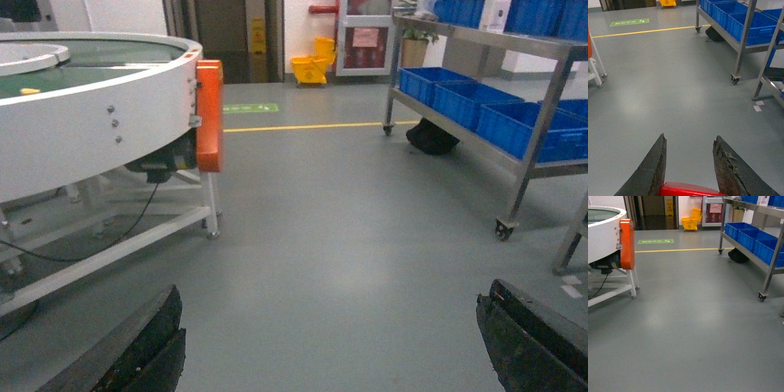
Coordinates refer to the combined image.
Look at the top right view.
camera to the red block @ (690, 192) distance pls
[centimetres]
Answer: Approximately 7.8 cm.
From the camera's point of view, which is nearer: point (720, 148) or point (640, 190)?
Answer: That's point (640, 190).
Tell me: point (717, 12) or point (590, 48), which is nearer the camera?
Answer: Point (590, 48) is nearer the lens.
